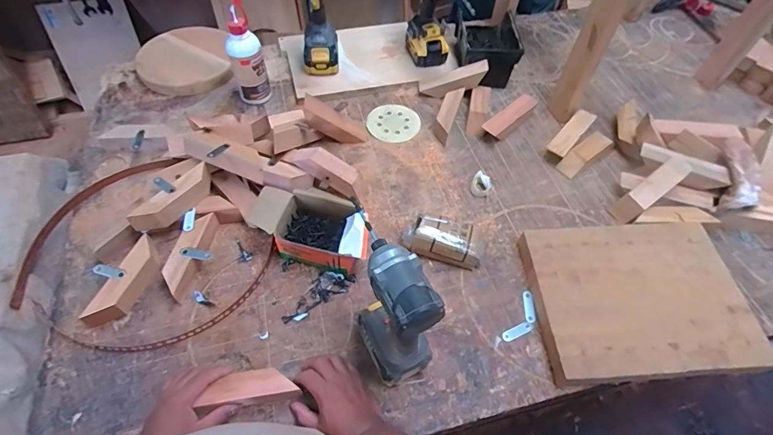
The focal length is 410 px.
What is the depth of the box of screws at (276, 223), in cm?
73.0
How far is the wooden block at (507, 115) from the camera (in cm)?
94.1
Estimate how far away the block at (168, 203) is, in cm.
71.8
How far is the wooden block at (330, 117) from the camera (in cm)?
87.6
